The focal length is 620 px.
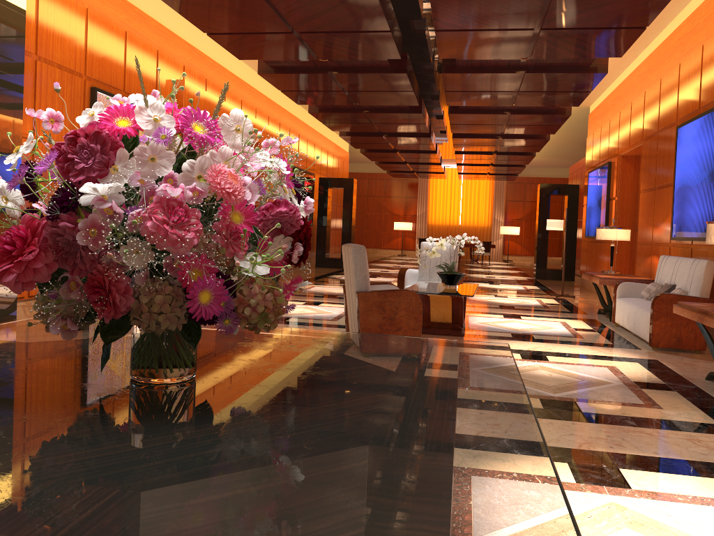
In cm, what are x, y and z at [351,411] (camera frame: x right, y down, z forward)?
(-1, 32, 118)

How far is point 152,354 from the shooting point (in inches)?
51.5

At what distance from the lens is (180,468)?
0.87m

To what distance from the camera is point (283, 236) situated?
1.28m

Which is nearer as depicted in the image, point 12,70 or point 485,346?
point 485,346

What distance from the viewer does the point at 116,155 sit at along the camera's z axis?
3.74 feet

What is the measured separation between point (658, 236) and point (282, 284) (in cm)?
647

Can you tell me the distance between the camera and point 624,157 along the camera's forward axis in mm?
11152

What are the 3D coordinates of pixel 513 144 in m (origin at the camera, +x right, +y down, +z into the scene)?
(3.72, -2.35, 14.67)

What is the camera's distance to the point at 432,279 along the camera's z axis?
28.0 ft

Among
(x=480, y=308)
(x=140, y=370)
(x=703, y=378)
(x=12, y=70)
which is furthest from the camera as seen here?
(x=480, y=308)

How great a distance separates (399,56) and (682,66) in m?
3.66

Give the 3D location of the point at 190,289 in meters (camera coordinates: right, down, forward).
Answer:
(-0.30, 0.09, 1.13)

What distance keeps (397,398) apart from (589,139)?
14.0 metres

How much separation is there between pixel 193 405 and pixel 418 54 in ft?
33.7

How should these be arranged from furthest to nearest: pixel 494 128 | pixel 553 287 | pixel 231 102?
pixel 553 287
pixel 494 128
pixel 231 102

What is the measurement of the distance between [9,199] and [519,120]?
11331 mm

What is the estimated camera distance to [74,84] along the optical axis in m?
6.73

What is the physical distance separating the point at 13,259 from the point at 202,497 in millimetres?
639

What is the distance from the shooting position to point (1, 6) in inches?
220

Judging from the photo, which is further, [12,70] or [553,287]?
[553,287]

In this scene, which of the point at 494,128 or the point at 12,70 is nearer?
the point at 12,70

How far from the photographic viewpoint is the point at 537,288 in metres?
13.2
